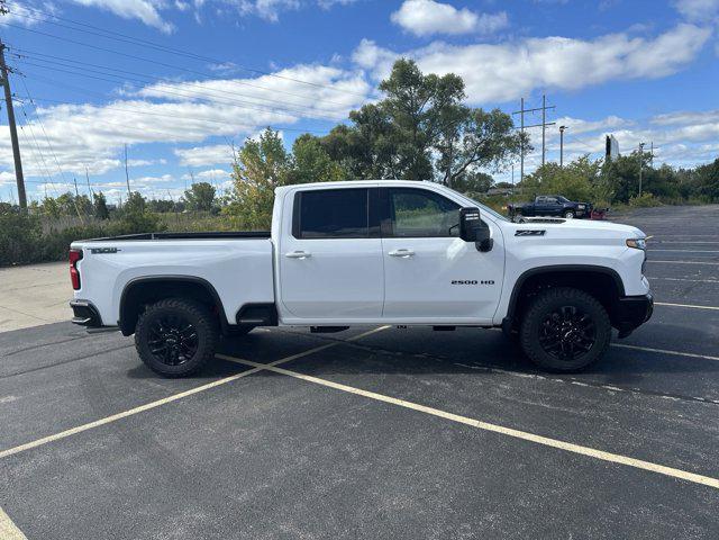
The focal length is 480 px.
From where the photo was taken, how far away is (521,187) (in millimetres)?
48438

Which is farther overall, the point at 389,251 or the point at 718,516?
the point at 389,251

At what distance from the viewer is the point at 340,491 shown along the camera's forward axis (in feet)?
9.71

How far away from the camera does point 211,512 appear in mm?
2793

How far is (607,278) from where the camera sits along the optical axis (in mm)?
4684

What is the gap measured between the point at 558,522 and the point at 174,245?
159 inches

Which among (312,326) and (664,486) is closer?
(664,486)

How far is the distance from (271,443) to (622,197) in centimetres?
8231

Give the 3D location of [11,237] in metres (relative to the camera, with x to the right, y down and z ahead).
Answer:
(-11.05, -1.02, 15.28)

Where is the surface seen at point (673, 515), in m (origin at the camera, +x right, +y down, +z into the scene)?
(1.71, 1.34, 2.62)

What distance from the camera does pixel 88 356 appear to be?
604 cm

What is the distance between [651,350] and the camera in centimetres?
546

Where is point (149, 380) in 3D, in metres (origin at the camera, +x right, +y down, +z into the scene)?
(-2.19, 1.16, 5.03)

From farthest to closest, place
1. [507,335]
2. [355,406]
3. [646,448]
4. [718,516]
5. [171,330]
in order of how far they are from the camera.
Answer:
[507,335]
[171,330]
[355,406]
[646,448]
[718,516]

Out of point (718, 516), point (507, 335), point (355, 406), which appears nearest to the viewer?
point (718, 516)

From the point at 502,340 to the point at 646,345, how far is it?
162cm

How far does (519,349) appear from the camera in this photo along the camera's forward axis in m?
5.68

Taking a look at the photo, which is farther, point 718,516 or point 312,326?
point 312,326

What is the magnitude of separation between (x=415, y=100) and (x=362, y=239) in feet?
144

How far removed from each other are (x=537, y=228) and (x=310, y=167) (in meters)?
19.0

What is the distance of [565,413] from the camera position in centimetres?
390

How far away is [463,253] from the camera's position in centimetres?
461

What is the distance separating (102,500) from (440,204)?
11.9ft
